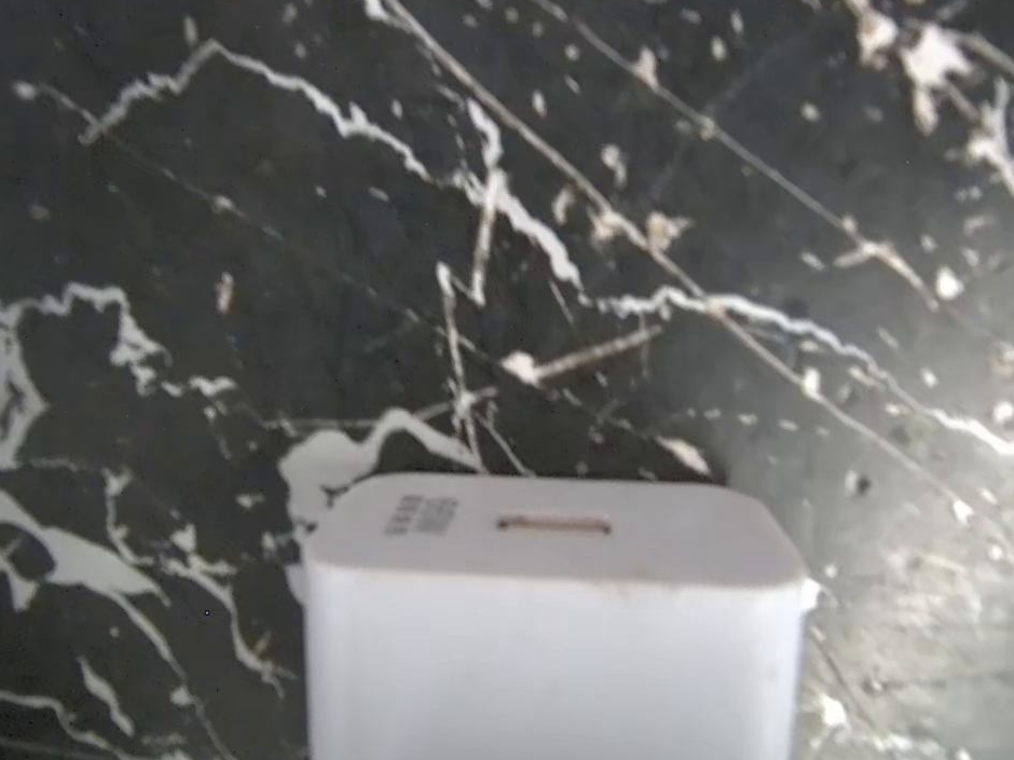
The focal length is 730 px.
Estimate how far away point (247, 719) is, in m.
0.103
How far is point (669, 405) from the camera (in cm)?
9.2
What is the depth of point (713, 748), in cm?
6.9
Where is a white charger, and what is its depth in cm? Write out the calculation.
Position in the image: (551, 696)
Edges: (309, 756), (791, 756)
Span in pixels = 791 - 309 = 482 px
Real span: about 4.7 cm
Depth = focal length * real span / span in pixels = 730 * 4.7 / 482 = 7.1 cm
